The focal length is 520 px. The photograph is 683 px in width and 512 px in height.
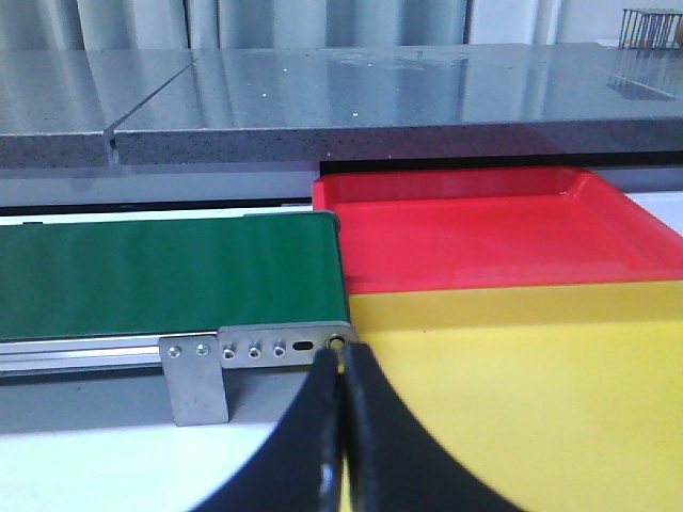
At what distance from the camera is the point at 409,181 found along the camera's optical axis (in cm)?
61.1

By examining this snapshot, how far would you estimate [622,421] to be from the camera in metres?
0.324

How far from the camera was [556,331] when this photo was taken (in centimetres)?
40.2

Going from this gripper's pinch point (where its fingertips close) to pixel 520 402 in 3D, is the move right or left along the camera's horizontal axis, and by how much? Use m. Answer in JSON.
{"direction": "right", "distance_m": 0.114}

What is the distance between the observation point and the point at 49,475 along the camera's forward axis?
30.1 cm

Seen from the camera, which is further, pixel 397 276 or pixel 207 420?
pixel 397 276

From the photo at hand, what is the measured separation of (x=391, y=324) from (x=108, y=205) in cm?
39.5

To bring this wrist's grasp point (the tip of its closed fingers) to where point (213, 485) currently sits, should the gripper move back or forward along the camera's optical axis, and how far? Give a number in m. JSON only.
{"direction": "forward", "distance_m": 0.177}

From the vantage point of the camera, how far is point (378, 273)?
1.577 feet

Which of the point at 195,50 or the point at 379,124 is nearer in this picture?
the point at 379,124

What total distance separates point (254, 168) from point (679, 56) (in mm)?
848

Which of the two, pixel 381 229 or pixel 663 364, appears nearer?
pixel 663 364

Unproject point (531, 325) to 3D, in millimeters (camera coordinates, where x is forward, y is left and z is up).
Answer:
(408, -150, -63)

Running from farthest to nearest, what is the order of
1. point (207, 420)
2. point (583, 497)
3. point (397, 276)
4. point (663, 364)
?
point (397, 276) → point (663, 364) → point (207, 420) → point (583, 497)

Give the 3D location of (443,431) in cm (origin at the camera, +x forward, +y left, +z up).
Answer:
(32.0, -6.4, -11.4)

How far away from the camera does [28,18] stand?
1.124 metres

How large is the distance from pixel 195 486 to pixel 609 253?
42.0 cm

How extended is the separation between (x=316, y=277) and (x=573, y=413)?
7.18 inches

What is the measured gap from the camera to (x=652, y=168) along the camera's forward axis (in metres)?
0.630

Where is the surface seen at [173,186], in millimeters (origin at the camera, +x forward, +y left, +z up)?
(615, 192, 67)

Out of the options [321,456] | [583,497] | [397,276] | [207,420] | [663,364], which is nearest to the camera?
[321,456]

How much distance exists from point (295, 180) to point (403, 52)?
0.543 m

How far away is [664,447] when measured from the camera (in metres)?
0.306

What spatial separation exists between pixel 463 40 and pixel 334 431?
1.270 metres

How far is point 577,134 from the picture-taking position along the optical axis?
588mm

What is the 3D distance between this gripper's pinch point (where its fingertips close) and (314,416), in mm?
34

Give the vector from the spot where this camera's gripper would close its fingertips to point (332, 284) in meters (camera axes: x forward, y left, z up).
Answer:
(0.226, 0.007, 0.005)
